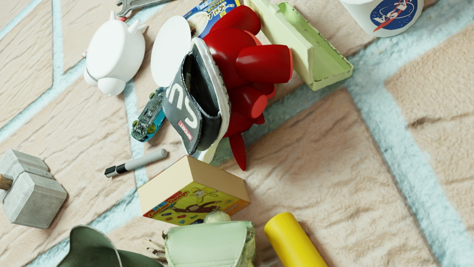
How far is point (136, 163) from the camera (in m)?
0.81
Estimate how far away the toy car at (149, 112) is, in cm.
82.4
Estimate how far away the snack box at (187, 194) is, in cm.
63.3
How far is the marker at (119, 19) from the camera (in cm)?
105.1
